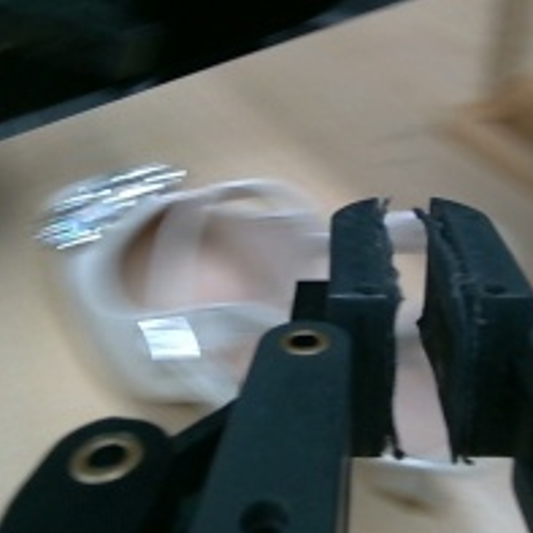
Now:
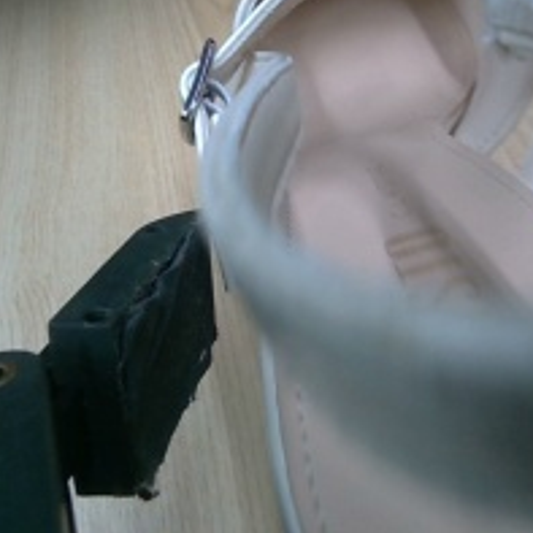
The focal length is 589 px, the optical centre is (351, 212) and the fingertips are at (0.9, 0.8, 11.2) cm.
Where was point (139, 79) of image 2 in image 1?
[24, 337]
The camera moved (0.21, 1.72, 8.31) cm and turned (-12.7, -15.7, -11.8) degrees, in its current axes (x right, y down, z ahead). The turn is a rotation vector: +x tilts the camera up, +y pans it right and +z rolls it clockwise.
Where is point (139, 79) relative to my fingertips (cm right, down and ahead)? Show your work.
In image 1: (24, 337)
Lens distortion: small
Without the rotation = (24, 337) rotated by (12.7, 15.7, 11.8) degrees = (210, 153)
Parallax in y = 153 − 79 = 74 px
Pixels from centre = 153 − 212 = -59 px
Depth = (focal length × move down − pixels from centre × move ahead) ÷ parallax = (589 × 1.72 − (-59) × 8.31) ÷ 74 = (1013.08 − (-490.29)) ÷ 74 = 1503.37 ÷ 74 = 20.3 cm
Right of the camera = (x − centre x) × depth ÷ focal length = (139 − 351) × 20.3 ÷ 589 = -7.3 cm
Down from the camera = (y − centre y) × depth ÷ focal length = (79 − 212) × 20.3 ÷ 589 = -4.6 cm
From the fingertips = (right, down, depth) − fingertips = (-7.3, -4.6, 20.3) − (0.9, 0.8, 11.2) = (-8.2, -5.4, 9.1) cm
Would closing now pinch that exact spot? no
